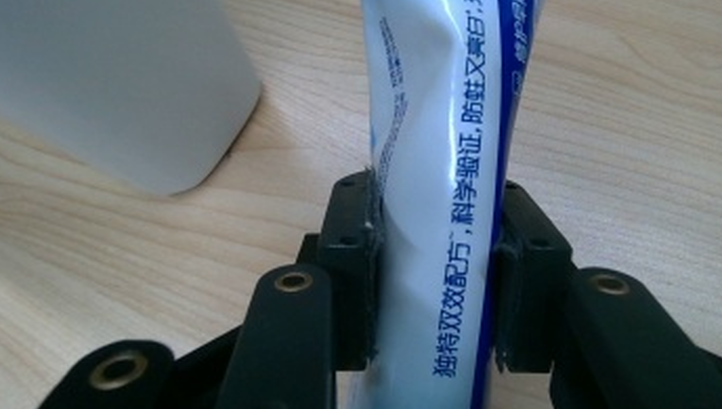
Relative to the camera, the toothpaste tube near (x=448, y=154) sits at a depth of 3in.
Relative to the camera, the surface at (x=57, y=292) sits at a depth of 7in.
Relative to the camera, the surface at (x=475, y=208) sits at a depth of 3in.
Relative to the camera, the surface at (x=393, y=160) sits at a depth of 3in.
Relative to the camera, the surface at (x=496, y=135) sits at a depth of 3in.
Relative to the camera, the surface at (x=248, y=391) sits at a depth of 2in.
